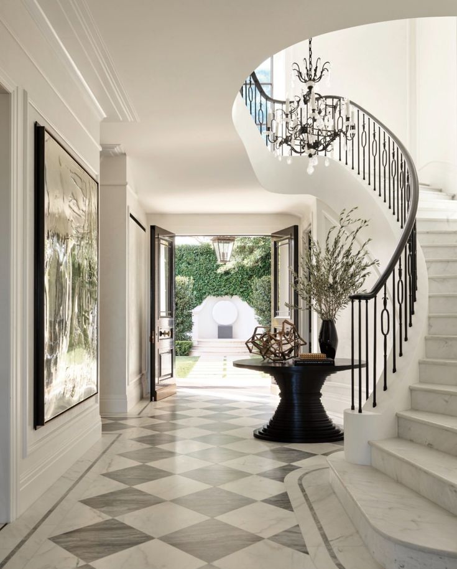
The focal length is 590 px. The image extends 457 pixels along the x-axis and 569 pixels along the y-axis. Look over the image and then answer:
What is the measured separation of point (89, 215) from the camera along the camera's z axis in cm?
512

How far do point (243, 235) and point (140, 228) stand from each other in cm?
209

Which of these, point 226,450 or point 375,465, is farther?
point 226,450

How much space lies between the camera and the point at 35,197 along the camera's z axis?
367cm

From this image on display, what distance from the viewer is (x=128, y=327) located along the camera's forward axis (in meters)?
7.50

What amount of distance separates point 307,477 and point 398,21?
7.20 m

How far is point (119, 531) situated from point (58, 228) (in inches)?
80.8

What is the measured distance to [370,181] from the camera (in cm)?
716

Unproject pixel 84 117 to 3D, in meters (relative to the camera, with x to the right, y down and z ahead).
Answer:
(-1.25, -1.44, 5.09)

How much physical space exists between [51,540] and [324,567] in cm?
141

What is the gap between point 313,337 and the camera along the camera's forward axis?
8.37 meters

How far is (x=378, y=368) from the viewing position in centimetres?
688

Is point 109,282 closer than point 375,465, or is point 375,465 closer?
point 375,465

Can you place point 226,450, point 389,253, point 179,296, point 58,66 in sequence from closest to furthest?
point 58,66 < point 226,450 < point 389,253 < point 179,296

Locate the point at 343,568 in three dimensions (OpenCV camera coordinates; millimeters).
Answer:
(520, 1284, 2662)

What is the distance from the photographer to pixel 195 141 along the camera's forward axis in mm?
6312

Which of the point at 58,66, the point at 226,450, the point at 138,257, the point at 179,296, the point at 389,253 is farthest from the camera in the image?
the point at 179,296

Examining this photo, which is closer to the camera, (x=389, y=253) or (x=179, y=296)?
(x=389, y=253)

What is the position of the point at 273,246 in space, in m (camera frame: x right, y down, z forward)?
(0.76, -0.64, 9.85)

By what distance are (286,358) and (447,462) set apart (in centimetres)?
268

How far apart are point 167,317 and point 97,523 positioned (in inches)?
235

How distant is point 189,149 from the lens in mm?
6602

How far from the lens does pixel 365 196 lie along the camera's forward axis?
7.03 m
